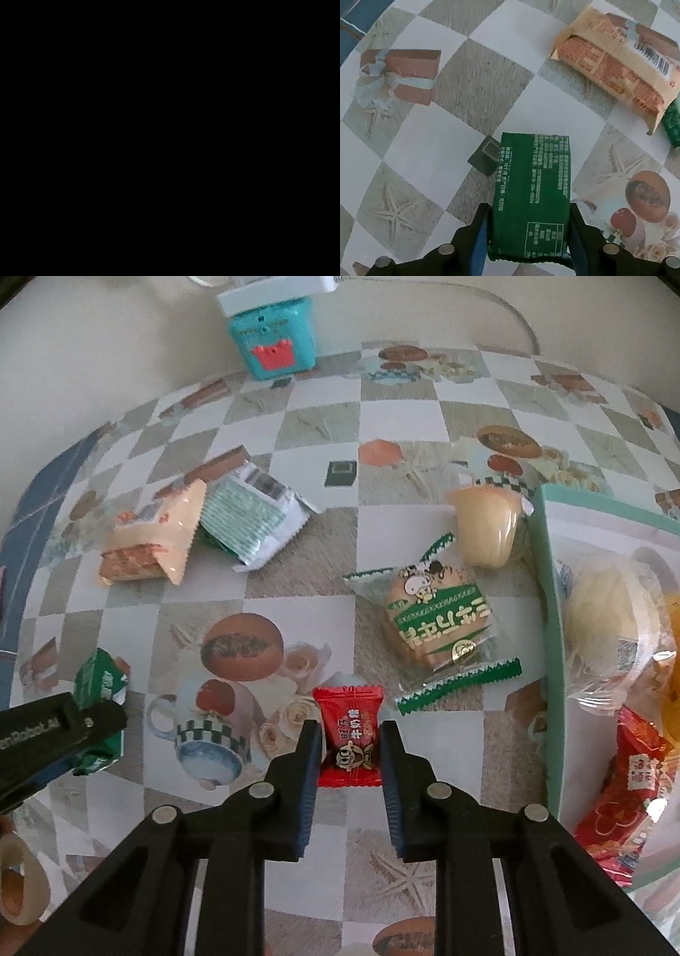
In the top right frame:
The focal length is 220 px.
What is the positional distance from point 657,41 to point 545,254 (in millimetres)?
224

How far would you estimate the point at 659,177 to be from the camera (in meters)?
0.148

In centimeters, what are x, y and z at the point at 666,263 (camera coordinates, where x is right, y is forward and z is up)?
(5.8, 5.4, -4.6)

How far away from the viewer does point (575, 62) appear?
0.486 ft

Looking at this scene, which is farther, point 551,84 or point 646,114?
point 551,84

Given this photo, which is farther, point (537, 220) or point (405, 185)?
point (405, 185)

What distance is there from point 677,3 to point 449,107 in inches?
12.48

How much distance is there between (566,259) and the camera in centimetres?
9.3

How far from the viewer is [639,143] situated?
15.3cm

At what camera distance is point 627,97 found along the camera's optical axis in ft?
0.437

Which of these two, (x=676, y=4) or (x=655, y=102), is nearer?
(x=655, y=102)

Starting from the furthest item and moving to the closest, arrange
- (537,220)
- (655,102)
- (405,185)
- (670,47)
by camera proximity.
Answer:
(670,47), (405,185), (655,102), (537,220)

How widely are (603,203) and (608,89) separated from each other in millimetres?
85

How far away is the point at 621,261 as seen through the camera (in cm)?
6.1

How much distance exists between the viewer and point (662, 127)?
6.12 inches

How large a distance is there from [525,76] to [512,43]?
3.4 centimetres

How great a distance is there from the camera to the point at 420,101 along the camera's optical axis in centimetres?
15.9

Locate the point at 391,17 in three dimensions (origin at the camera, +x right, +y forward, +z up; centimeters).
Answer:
(-12.5, 17.5, 12.8)

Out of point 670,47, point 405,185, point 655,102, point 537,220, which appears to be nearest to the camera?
point 537,220

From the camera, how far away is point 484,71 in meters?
0.163

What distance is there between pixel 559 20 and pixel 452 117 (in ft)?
0.415

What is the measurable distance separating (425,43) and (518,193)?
152mm

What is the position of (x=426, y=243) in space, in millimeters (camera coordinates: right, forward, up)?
(-65, 141, -78)
